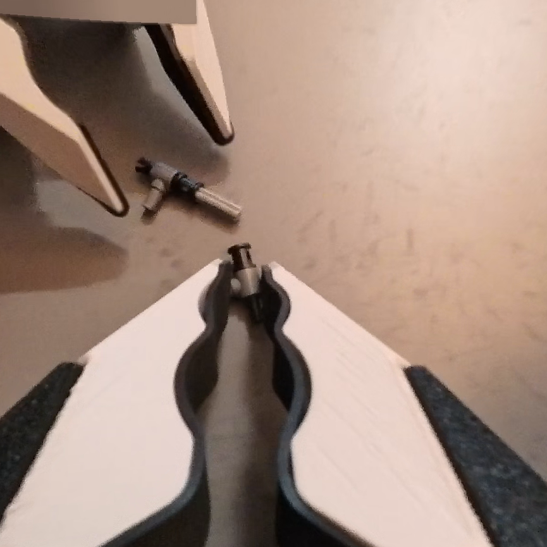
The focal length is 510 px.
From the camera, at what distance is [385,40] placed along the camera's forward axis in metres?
0.18

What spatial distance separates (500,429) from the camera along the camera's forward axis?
0.14 m

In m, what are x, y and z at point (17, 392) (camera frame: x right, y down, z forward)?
(-0.081, 0.038, 0.154)

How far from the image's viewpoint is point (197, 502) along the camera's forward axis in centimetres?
7.0

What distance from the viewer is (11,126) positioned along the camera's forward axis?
0.452ft

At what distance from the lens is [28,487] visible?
0.07m

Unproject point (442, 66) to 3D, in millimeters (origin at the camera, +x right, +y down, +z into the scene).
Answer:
(54, -66, 175)

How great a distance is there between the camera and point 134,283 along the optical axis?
162 millimetres

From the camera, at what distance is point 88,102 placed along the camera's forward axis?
0.18 m

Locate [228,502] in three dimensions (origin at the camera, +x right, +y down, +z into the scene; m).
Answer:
(-0.013, 0.065, 0.138)

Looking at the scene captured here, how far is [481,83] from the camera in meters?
0.17

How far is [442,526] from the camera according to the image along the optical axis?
0.07 meters

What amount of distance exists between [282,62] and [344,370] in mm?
126
